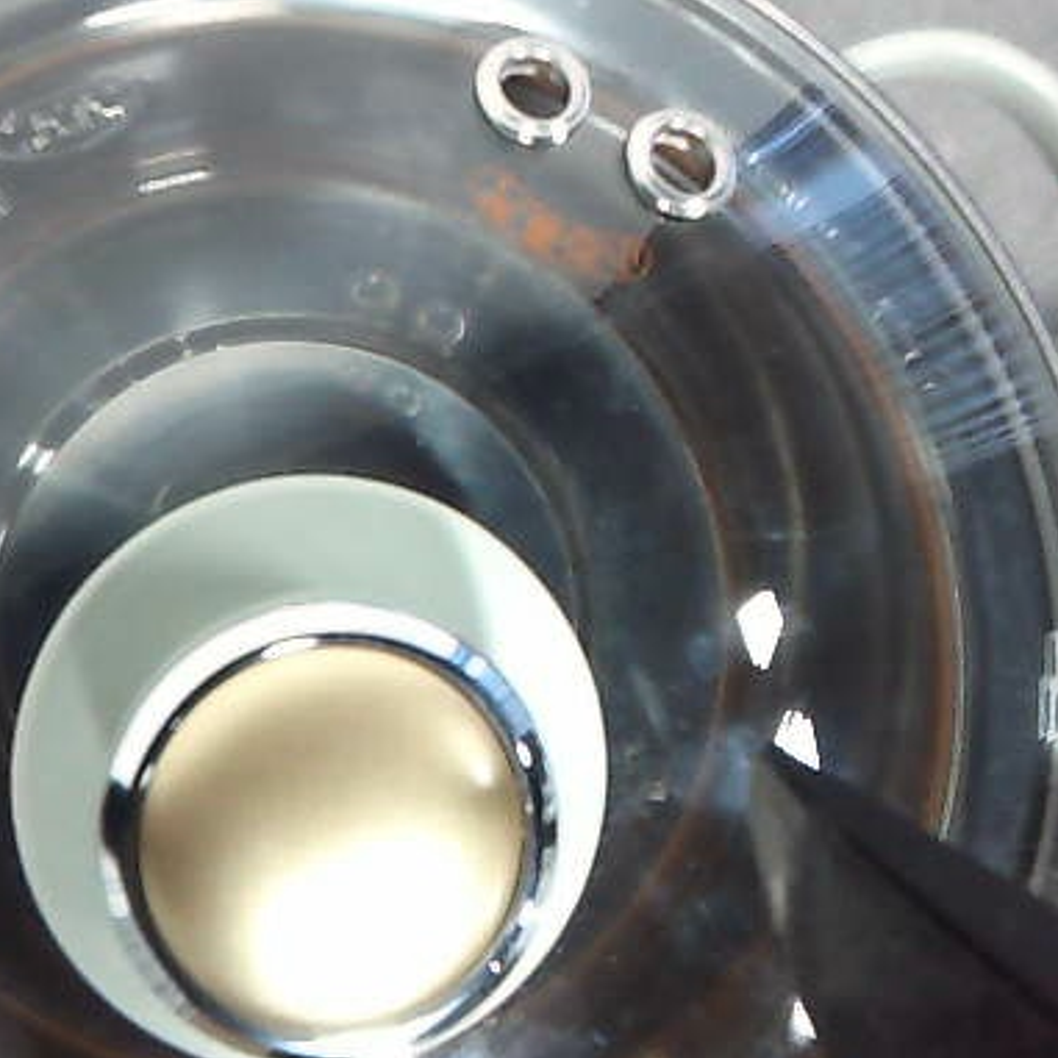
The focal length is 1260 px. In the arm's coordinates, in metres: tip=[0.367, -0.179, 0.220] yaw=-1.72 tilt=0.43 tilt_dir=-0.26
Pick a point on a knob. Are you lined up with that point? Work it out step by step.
Knob: pixel (331, 834)
Spot straight below the gripper: (358, 789)
Gap right in the picture ≈ -0.003 m
Gap up in the picture ≈ -0.005 m
Picture right, in the arm's axes = (cos(yaw), sin(yaw)) = (cos(-1.72), sin(-1.72)) = (-0.149, -0.989)
Picture up, in the arm's axes = (-sin(yaw), cos(yaw)) = (0.989, -0.149)
Move = gap right × picture right + gap up × picture up = -0.003 × (-0.149, -0.989) + (-0.005) × (0.989, -0.149) = (-0.004, 0.004) m
Goal = tip + move = (0.367, -0.179) + (-0.004, 0.004) = (0.363, -0.175) m
Distance to move = √((-0.004)² + 0.004²) = 0.006 m
Lined up (within 0.02 m)? 0.006 < 0.02, so yes
